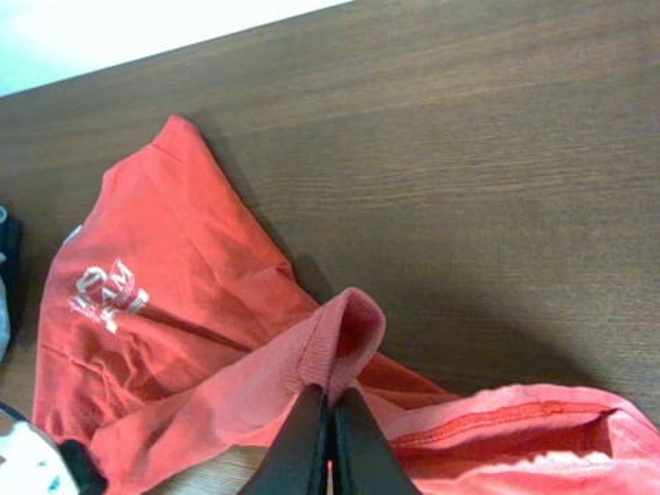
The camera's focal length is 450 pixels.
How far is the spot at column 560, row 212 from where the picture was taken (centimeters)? 35.2 cm.
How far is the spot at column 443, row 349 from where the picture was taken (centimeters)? 35.7 cm.
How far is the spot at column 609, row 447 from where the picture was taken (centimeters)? 27.1 cm.
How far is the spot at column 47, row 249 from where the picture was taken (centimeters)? 57.5 cm.
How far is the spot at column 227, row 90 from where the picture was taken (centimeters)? 53.0 cm.
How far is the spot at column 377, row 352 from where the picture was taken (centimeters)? 37.6 cm.
